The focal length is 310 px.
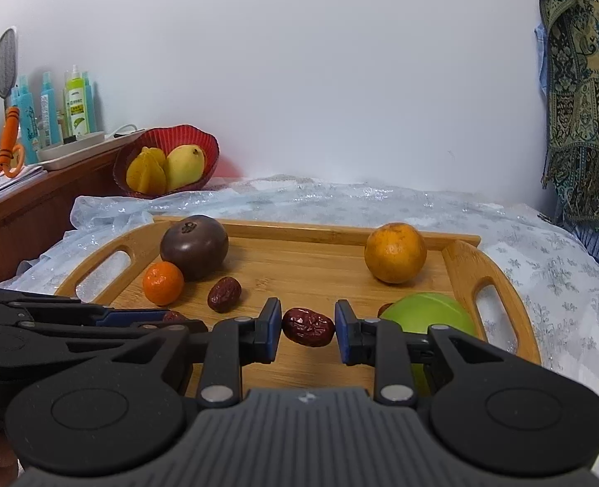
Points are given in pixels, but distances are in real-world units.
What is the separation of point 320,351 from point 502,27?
67.3cm

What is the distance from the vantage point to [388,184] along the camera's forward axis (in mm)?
625

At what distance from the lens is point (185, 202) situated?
1.459 feet

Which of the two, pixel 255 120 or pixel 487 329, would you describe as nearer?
pixel 487 329

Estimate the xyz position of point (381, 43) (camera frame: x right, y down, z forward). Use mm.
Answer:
(157, -387, 492)

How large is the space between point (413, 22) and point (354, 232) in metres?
0.471

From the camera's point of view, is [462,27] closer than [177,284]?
No

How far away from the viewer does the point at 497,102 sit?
1.592 ft

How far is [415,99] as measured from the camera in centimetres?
53.1

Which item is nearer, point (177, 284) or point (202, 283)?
point (177, 284)

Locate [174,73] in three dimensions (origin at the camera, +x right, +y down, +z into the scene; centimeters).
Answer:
(-29.8, -39.4, 60.0)

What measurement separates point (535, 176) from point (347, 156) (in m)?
0.437

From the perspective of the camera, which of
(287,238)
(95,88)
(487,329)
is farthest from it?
(95,88)

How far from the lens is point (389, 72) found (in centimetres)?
51.7

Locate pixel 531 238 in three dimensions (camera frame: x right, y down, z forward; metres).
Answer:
(0.321, -0.003, 0.338)

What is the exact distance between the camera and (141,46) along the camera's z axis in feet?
1.894

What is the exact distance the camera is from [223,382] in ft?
0.205

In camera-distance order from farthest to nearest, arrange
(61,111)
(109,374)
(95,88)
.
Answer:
(95,88) → (61,111) → (109,374)

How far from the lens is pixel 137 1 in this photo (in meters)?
0.516

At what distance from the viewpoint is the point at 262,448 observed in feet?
0.142

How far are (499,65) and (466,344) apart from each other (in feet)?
2.099

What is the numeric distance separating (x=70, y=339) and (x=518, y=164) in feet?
2.433

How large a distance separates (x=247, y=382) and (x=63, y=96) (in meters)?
0.782
